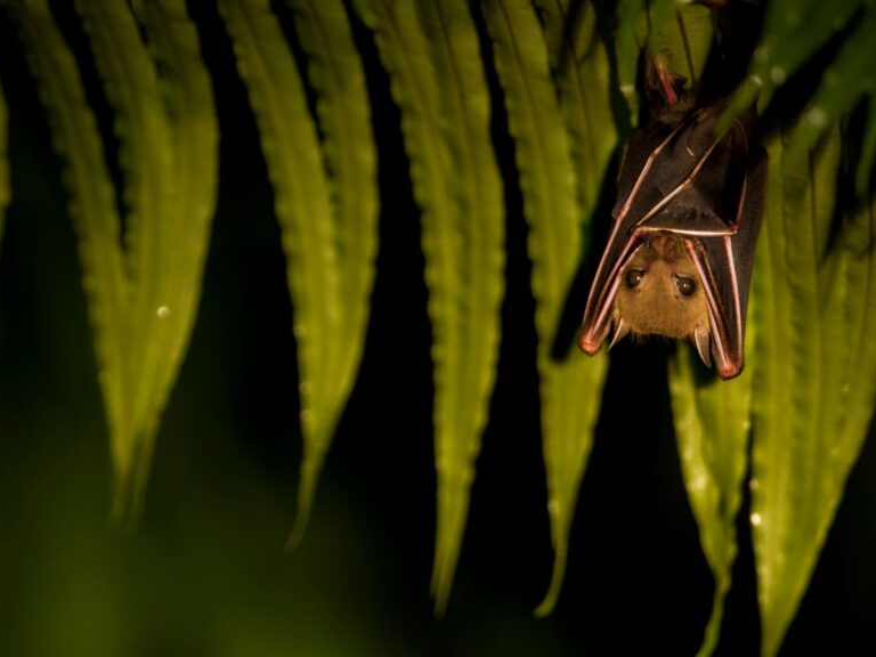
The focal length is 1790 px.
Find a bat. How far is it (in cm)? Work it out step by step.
Position in the image: (682, 230)
Endpoints: (667, 335), (696, 95)
Size in pixels = sqrt((696 - 667)^2 + (335 - 95)^2) = 242 px
True size ≈ 8.4 cm
Depth = focal length * true size / size in pixels = 1790 * 8.4 / 242 = 62.1 cm
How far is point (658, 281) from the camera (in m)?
0.679
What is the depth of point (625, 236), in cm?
61.7
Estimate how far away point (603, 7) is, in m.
0.603
